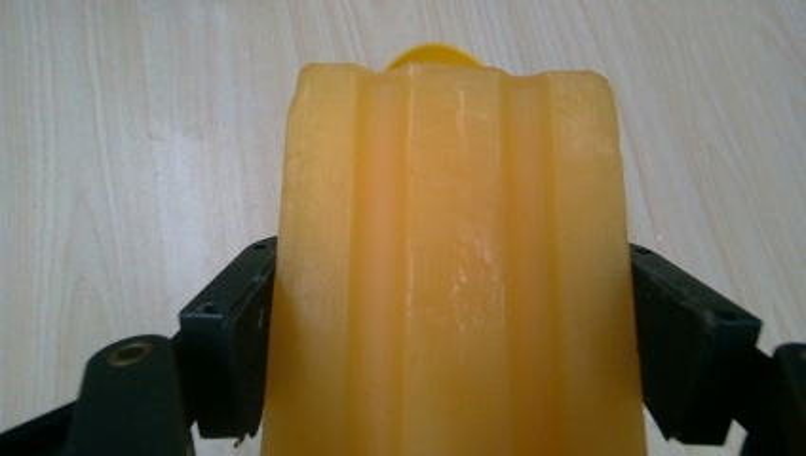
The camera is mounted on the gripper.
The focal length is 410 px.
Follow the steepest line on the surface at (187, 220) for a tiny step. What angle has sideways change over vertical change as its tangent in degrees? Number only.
90
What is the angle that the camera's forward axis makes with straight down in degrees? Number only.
13
